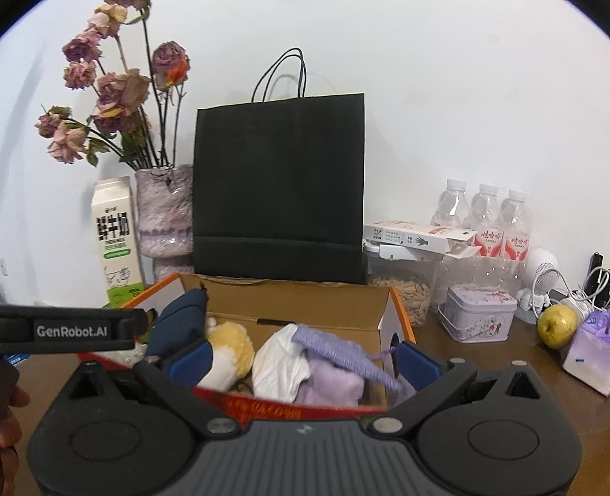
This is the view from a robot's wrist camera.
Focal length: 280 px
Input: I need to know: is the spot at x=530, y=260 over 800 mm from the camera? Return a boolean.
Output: False
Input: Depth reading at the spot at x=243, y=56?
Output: ~407 mm
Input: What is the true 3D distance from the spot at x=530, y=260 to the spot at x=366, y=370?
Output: ~416 mm
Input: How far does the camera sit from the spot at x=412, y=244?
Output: ~350 mm
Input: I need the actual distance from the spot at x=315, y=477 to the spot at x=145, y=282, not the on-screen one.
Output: ~515 mm
